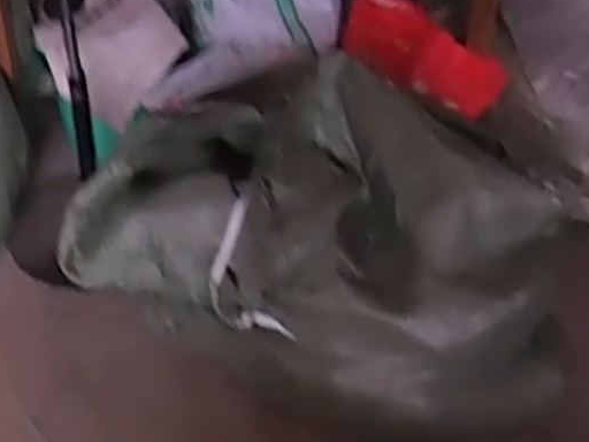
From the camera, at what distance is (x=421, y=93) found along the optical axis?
182.9 centimetres

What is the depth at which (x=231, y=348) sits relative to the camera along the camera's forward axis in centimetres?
133.5

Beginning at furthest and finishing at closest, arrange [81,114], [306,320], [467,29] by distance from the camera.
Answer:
[467,29] > [81,114] > [306,320]

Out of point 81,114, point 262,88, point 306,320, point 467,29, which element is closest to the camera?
point 306,320

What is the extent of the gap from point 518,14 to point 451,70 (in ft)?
0.64

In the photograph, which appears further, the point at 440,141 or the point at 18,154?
the point at 18,154

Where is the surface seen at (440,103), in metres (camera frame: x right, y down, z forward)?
(0.286, -0.237, 1.764)

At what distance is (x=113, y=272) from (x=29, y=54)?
2.654ft

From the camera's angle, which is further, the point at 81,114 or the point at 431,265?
the point at 81,114

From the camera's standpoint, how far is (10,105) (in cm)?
175.9

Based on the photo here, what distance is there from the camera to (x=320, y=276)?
1199 millimetres

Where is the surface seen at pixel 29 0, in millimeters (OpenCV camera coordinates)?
(-580, -484, 1800)

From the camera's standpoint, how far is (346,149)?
4.438 ft

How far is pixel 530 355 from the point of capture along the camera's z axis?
4.175ft

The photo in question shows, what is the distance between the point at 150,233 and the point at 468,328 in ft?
1.58

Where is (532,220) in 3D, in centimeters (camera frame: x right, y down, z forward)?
(32.5, -0.2, 124.6)

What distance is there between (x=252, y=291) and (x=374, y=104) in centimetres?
34.0

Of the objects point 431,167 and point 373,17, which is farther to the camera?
point 373,17

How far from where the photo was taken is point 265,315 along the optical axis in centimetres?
118.6

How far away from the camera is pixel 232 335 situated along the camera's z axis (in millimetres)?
1311

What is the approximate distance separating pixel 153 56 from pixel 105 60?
0.352 feet

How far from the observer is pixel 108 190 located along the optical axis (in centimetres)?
130.1

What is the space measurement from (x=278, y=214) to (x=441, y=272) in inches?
9.38
